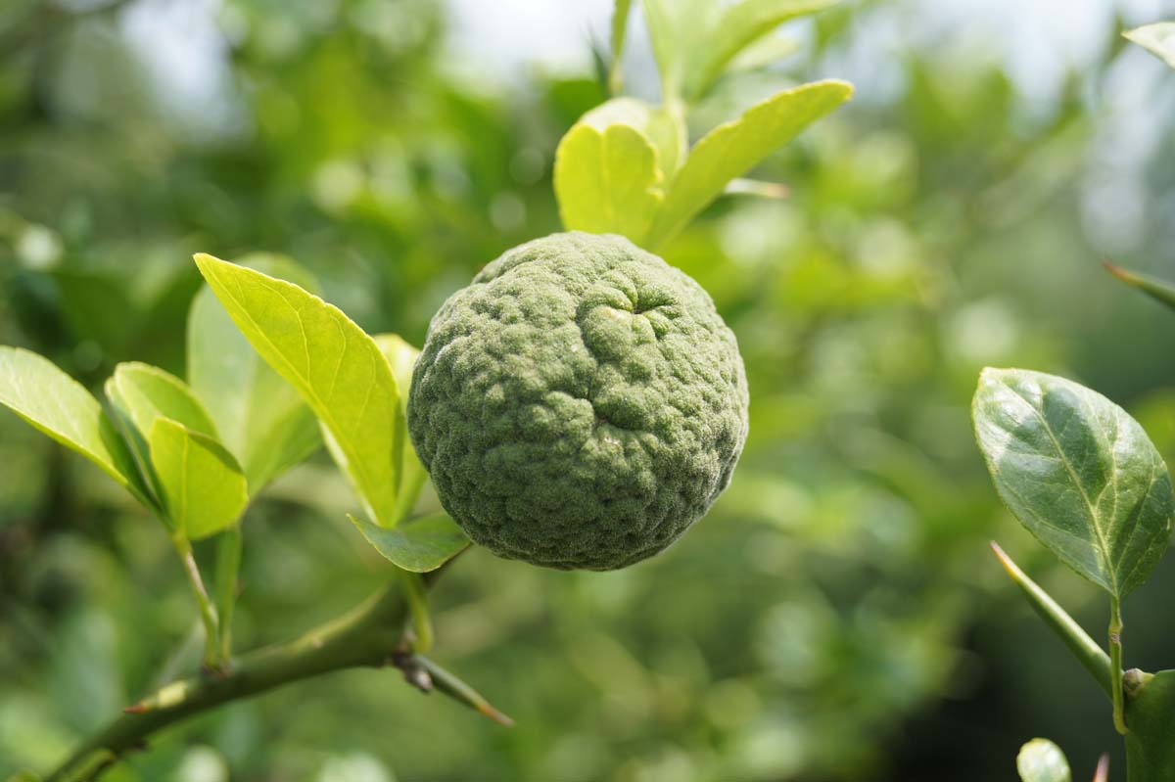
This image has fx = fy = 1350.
(1) Let me know the length of the small green leaflet near column 324, row 374.
Solution: 36 millimetres
(2) Need depth of the dark green leaf near column 416, row 541 from the camera.
Solution: 146 millimetres
